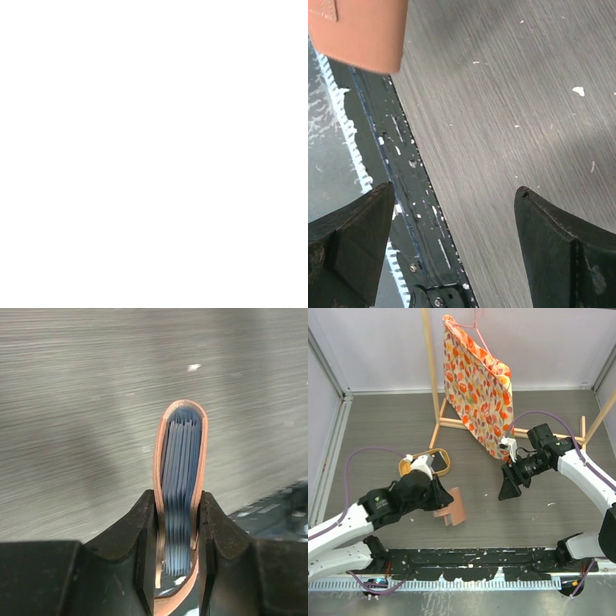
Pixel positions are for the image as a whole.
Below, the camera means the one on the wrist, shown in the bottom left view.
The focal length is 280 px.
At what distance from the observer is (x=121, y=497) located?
287 millimetres

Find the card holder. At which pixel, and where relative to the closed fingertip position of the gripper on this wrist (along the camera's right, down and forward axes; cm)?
(181, 468), offset (0.1, -1.6, -2.0)

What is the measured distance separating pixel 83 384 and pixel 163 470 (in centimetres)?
15.7

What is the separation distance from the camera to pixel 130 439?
28.1cm

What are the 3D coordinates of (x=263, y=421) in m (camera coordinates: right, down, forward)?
(0.149, -0.055, 0.363)

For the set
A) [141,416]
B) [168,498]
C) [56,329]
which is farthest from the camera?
[141,416]

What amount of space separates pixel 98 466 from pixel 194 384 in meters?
0.136

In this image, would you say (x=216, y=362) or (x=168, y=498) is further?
(x=216, y=362)

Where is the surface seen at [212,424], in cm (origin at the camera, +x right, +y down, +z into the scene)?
(6.9, -4.4, 32.4)

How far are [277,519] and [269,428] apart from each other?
0.143m

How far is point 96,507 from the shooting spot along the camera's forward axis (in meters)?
0.277

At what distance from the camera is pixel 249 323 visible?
12.83 inches

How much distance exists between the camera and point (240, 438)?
0.349 meters

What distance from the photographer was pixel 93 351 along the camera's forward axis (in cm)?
25.2

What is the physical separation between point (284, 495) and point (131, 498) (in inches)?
9.96

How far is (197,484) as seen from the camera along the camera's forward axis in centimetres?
12.5

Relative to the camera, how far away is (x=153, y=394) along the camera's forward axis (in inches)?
11.20

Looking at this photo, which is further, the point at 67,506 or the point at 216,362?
the point at 216,362
